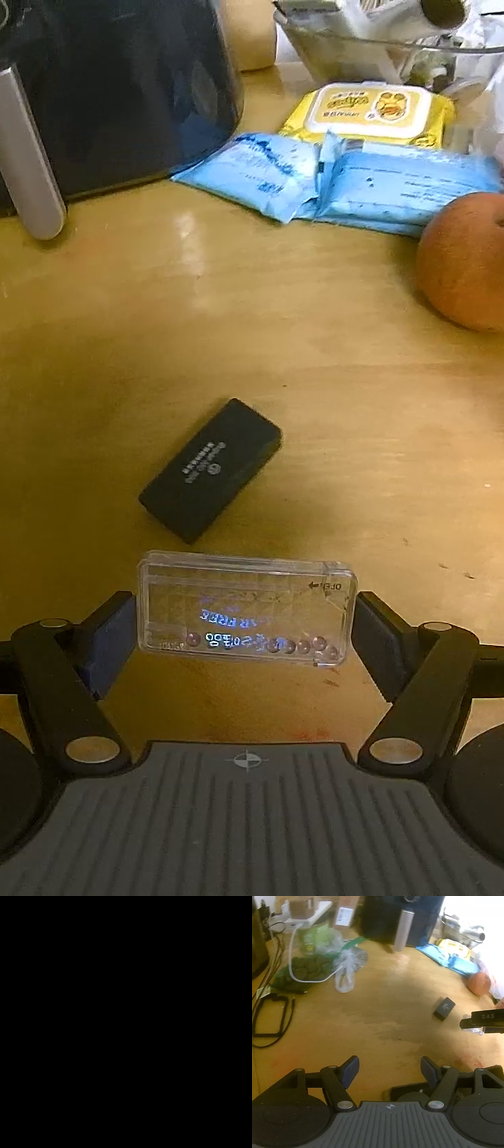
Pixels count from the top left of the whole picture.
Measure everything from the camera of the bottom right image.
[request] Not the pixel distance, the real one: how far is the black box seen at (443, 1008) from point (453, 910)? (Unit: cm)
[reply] 56.8 centimetres.
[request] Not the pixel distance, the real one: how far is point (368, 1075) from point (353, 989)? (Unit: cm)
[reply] 19.9 centimetres.
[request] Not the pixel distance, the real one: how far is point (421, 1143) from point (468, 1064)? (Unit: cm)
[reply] 32.8 centimetres.
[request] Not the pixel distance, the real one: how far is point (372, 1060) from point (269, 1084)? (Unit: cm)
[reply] 21.3 centimetres.
